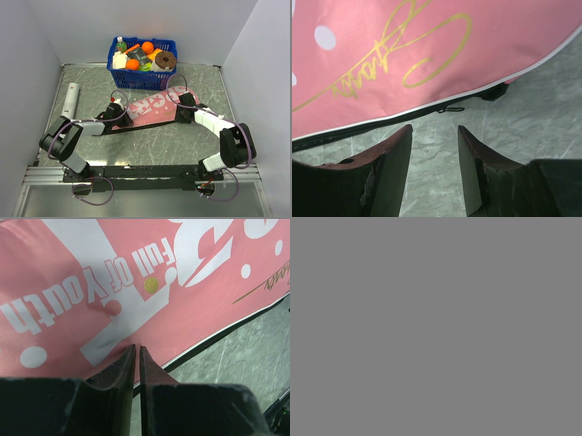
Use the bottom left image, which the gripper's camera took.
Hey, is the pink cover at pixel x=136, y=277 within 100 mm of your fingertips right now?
Yes

